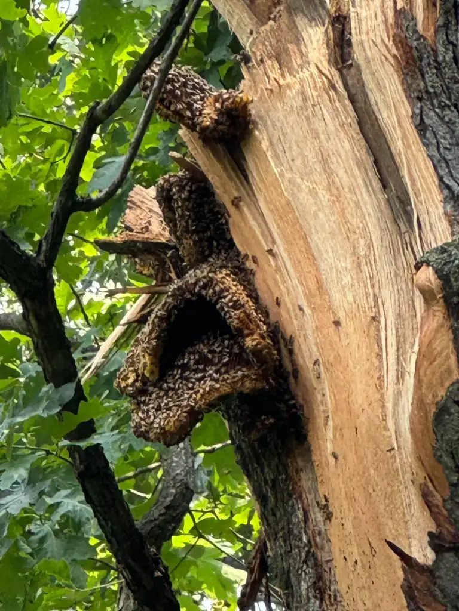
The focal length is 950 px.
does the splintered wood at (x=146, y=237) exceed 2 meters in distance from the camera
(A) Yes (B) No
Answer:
B
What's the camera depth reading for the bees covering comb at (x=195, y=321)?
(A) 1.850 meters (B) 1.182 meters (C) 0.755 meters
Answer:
B
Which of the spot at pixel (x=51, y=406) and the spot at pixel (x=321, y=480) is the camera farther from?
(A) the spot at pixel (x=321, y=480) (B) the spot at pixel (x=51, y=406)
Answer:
B
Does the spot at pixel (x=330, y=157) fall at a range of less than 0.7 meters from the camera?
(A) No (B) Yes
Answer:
A
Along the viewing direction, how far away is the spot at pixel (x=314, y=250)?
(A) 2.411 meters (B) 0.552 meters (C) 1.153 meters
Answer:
C
